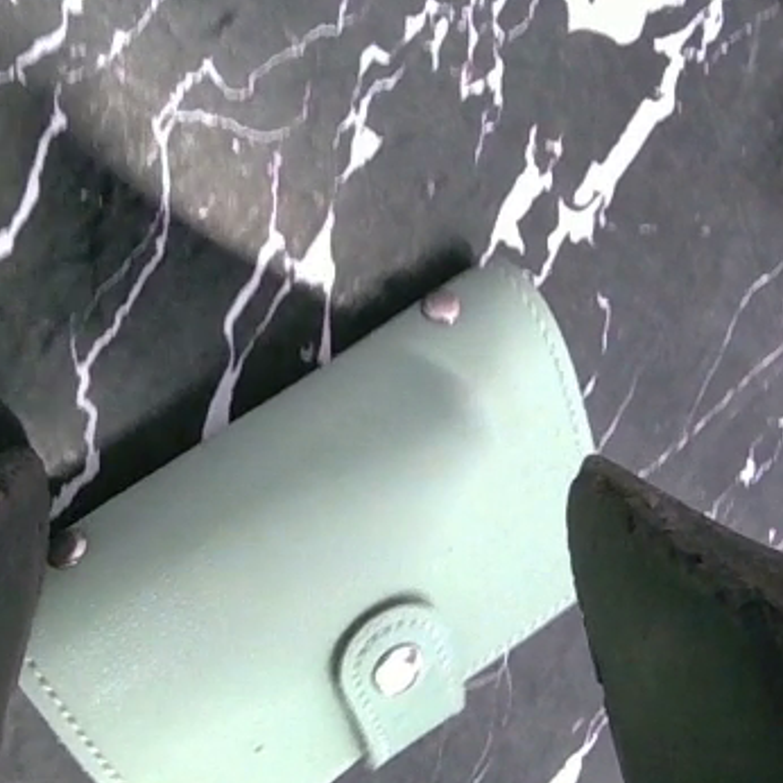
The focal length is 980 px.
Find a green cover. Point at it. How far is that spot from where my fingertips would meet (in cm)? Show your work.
Where the fingertips would meet: pixel (301, 463), depth: about 14.9 cm
Green cover: pixel (351, 535), depth: about 16.2 cm
Forward = object depth - fingertip depth = 16.2 - 14.9 = 1.3 cm
Right of the fingertips: about 0.8 cm
Down from the fingertips: about 1.3 cm
Total distance = sqrt(forward^2 + right^2 + down^2) = sqrt(1.3^2 + 0.8^2 + 1.3^2) = 2.0 cm
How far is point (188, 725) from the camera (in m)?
0.159
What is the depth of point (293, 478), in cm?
15.3
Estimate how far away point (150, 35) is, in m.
0.136
